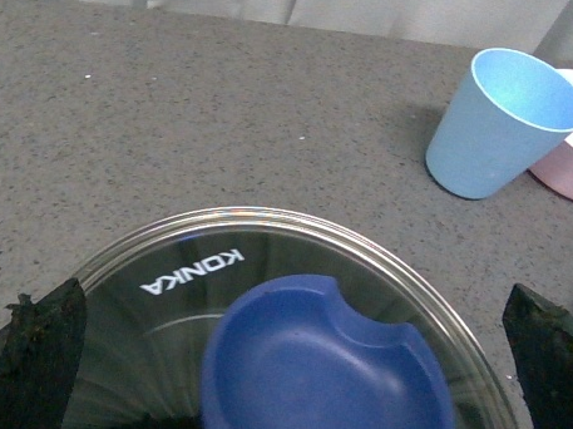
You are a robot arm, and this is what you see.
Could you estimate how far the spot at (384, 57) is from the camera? 17.8 inches
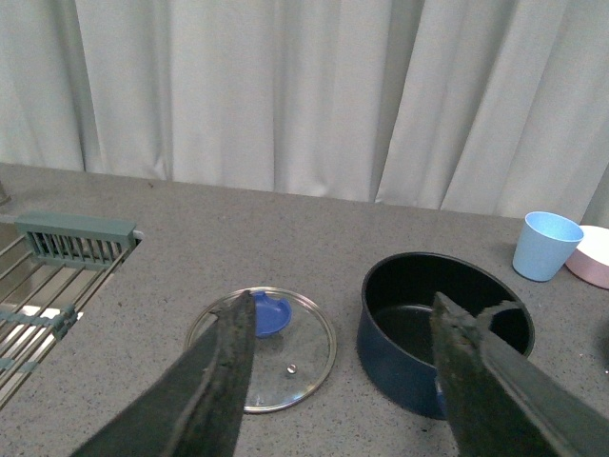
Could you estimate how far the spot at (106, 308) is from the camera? 18.2 inches
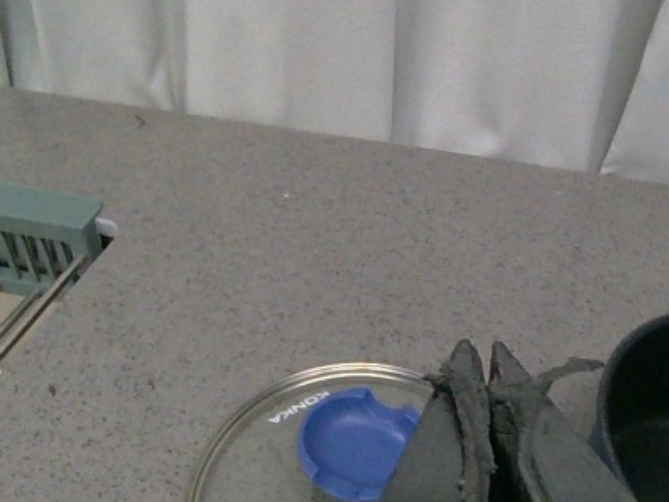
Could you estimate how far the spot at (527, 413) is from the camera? 3.1 inches
